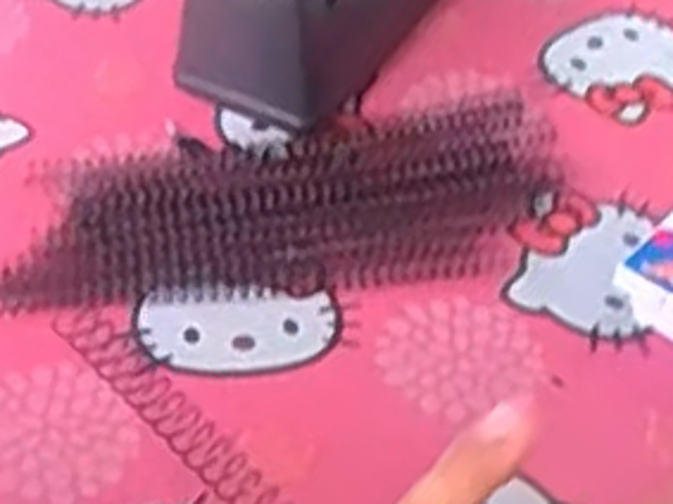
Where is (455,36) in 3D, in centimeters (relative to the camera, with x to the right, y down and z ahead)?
(6.0, -10.8, 74.3)

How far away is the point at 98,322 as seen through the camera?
0.602 metres

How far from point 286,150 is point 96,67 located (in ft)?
0.372

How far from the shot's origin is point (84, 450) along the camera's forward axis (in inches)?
22.13

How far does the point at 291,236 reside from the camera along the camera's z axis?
2.088 feet

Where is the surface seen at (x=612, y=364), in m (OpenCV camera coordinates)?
(0.112, 0.046, 0.600)

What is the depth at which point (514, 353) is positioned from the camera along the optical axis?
0.602 metres

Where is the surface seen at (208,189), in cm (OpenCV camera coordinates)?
(-5.7, -2.8, 65.8)

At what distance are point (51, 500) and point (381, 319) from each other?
152 millimetres

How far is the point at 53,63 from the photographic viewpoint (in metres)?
0.731

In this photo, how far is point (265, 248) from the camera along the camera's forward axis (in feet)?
2.069

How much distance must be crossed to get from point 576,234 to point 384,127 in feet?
0.347

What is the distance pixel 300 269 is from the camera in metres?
0.625

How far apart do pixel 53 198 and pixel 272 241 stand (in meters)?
0.101

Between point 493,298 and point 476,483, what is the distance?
304mm

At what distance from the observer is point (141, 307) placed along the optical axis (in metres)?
0.608

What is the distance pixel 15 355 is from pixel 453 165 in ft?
0.698

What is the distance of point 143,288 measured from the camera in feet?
2.010
